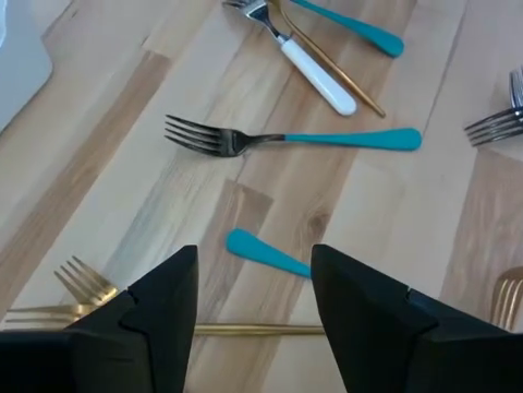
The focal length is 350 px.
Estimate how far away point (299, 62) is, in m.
0.303
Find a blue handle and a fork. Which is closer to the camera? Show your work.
Blue handle: pixel (247, 247), depth ≈ 25.3 cm
Fork: pixel (211, 141), depth ≈ 28.4 cm
Comparison: 25.3 < 28.4
Closer to the camera: blue handle
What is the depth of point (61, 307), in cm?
23.6
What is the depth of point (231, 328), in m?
0.234
